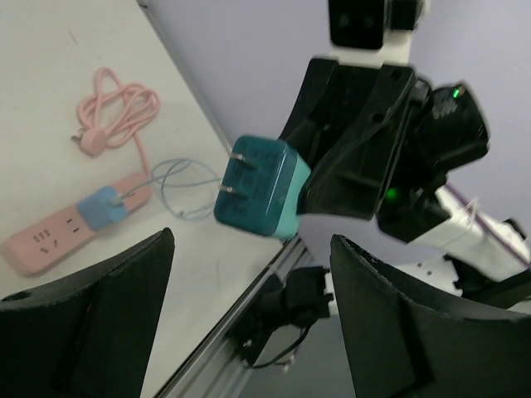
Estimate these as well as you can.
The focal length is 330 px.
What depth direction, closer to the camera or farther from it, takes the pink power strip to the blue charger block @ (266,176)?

closer

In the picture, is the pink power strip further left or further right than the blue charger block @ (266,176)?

left

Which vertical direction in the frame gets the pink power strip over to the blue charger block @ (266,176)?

up

